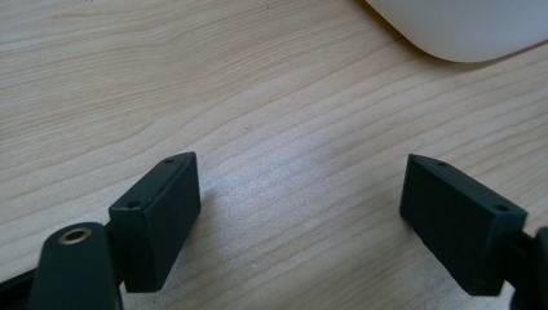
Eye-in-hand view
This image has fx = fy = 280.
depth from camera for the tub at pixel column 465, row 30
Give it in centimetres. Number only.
11.7
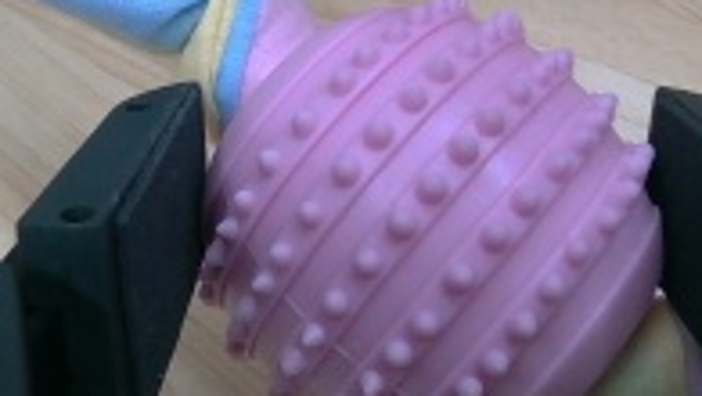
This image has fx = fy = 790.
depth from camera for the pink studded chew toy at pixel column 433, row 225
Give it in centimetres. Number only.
8.3
